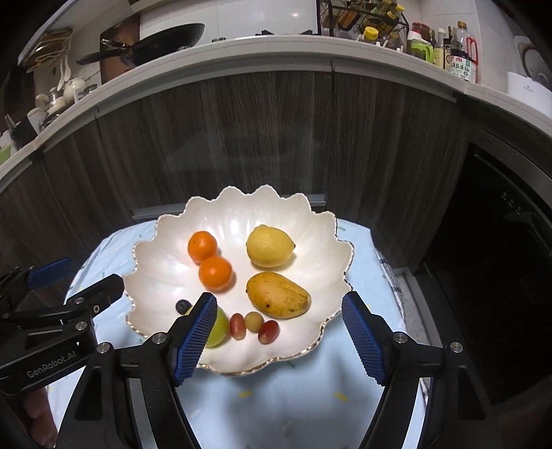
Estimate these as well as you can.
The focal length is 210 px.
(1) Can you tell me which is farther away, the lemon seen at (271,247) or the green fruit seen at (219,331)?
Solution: the lemon
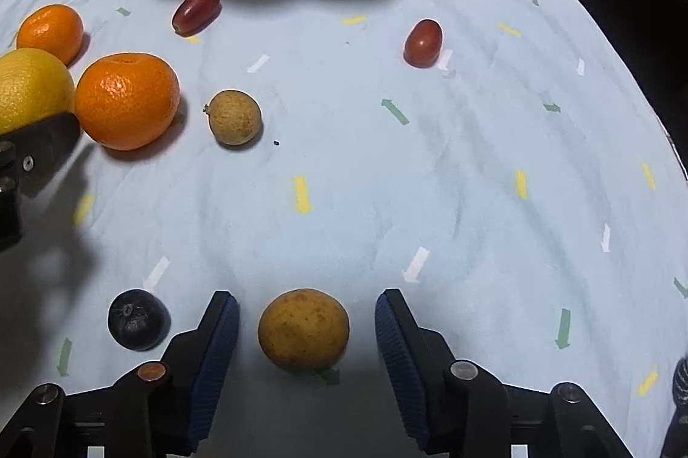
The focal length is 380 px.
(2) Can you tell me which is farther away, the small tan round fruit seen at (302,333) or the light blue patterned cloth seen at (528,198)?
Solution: the light blue patterned cloth
